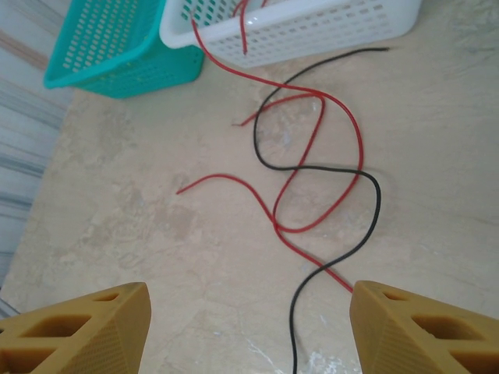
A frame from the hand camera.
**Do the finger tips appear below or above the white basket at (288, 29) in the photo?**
below

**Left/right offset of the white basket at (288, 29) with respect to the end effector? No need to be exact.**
0.03 m right

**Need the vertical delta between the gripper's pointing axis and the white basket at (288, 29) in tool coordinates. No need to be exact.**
0.07 m up

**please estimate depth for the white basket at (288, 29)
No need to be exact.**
0.26 m

